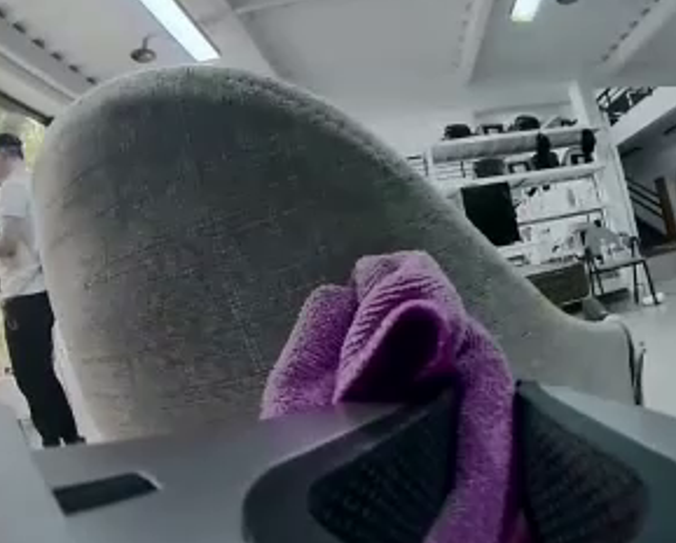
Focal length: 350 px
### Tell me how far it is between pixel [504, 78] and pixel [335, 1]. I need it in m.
around 2.222 m

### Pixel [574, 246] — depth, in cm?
around 297.7 cm

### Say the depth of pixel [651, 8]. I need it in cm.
around 193.2 cm

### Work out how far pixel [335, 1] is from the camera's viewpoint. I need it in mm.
around 2503 mm

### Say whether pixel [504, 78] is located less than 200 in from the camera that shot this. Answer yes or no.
yes

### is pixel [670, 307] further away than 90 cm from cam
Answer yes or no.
yes

